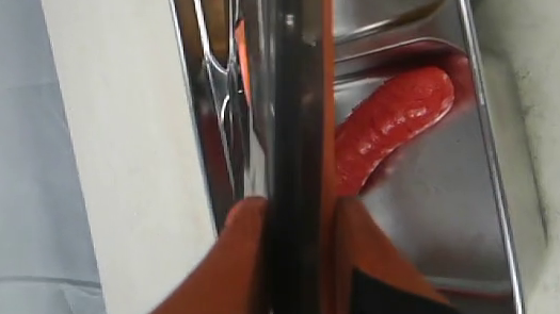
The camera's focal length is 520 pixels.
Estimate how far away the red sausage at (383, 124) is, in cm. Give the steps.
Actual span ≈ 2.6 cm
Endpoints: (363, 101), (401, 144)
Span in pixels = √((401 - 363)² + (144 - 101)²) = 57 px
Distance from the camera = focal length · actual span / span in pixels = 520 · 2.6 / 57 = 23.7 cm
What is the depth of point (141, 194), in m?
0.41
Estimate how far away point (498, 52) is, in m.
0.21
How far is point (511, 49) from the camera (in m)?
0.21
